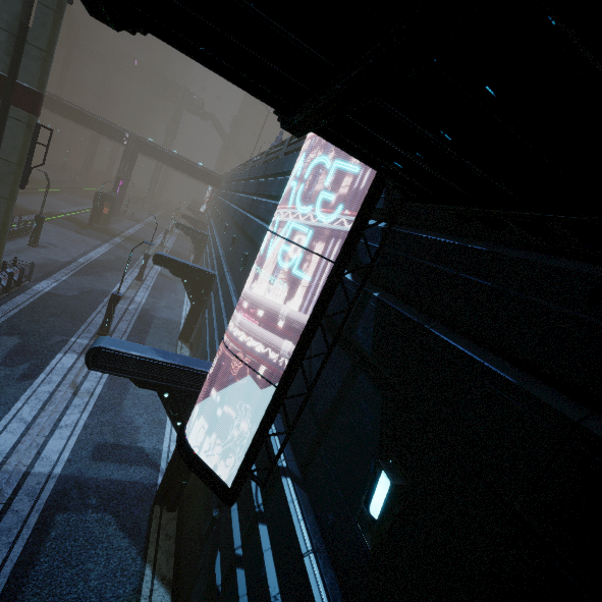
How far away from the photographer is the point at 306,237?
7408 mm

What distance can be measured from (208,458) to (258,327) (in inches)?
169

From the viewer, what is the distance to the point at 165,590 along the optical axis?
26.8 feet

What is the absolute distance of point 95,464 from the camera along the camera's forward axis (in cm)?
1058

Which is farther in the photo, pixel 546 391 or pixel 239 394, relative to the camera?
pixel 239 394

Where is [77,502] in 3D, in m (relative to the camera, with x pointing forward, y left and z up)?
(9.28, 6.28, -5.68)

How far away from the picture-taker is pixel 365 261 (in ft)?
16.2

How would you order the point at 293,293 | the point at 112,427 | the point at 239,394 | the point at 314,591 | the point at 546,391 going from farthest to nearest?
1. the point at 112,427
2. the point at 239,394
3. the point at 293,293
4. the point at 314,591
5. the point at 546,391

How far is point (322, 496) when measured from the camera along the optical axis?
4.37 m

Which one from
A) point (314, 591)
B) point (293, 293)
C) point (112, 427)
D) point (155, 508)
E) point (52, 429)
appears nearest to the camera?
point (314, 591)

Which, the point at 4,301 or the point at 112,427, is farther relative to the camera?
the point at 4,301

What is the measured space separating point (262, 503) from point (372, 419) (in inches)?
116

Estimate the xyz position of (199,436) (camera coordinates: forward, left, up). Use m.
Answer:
(9.53, 2.96, -3.94)

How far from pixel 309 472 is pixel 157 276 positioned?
30307 millimetres

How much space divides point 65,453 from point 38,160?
8510cm

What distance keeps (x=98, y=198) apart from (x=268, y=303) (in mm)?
41020

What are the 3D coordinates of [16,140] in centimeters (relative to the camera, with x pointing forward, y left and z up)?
(1624, 1383, 785)

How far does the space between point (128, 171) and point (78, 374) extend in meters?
43.6

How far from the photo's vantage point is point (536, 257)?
2632mm

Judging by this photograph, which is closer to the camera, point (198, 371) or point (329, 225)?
point (329, 225)

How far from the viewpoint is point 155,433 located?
12877 millimetres

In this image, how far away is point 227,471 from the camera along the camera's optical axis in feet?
23.9

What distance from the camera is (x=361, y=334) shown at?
14.5 feet
